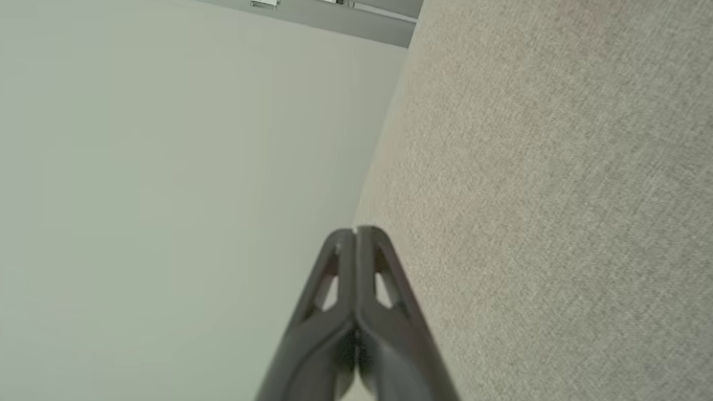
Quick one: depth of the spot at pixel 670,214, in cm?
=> about 16.7 centimeters
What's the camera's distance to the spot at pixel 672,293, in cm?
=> about 16.4 centimeters
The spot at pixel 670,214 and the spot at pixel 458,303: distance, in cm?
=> about 13.1 centimeters
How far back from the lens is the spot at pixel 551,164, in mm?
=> about 222 millimeters
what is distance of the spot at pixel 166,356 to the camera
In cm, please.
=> about 104.9 centimeters
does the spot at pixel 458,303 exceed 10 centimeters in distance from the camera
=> yes
